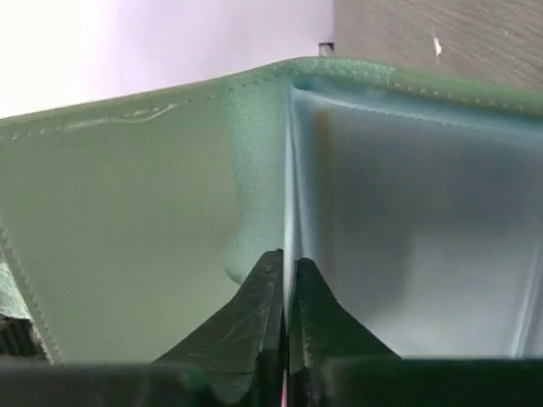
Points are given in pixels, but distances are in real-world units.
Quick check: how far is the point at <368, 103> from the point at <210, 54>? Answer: about 0.595 m
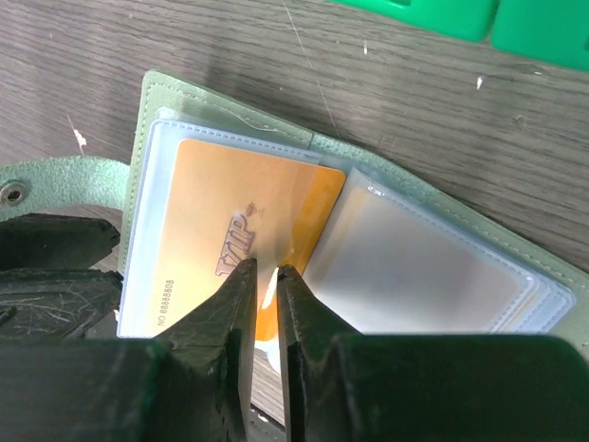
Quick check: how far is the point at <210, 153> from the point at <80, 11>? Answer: about 0.121 m
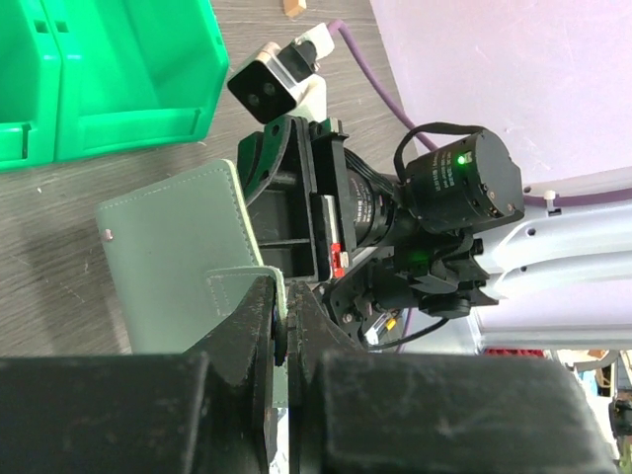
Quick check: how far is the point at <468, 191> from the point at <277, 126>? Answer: about 0.121 m
